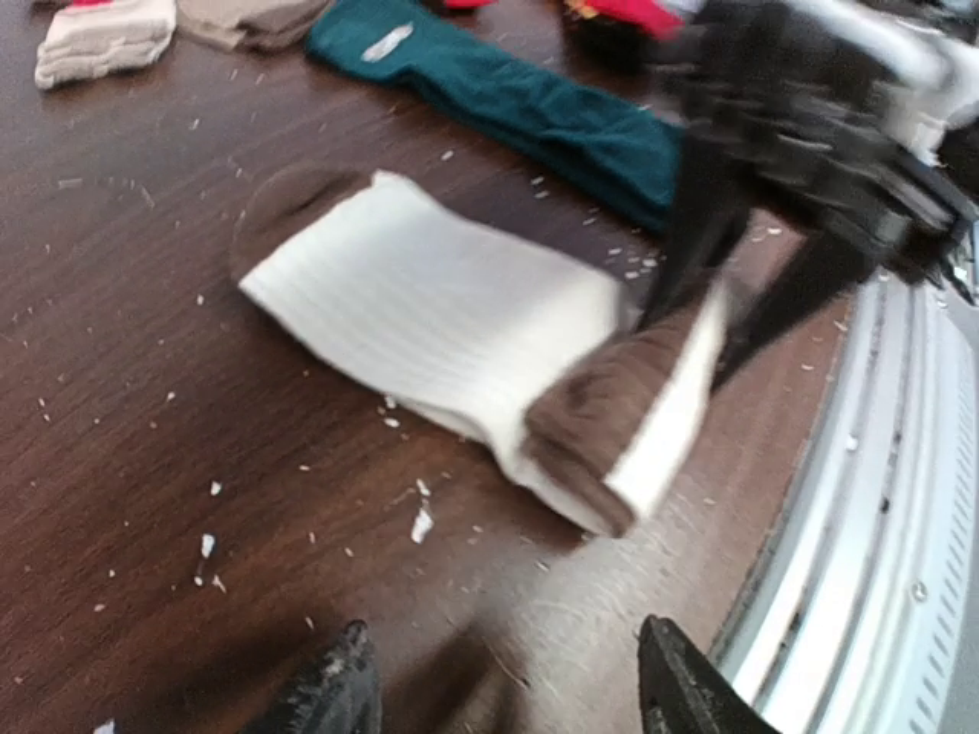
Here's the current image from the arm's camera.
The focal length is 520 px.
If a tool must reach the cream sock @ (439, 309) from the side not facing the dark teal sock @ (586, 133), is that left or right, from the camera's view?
left

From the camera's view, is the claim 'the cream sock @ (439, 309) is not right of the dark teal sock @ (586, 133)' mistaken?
no

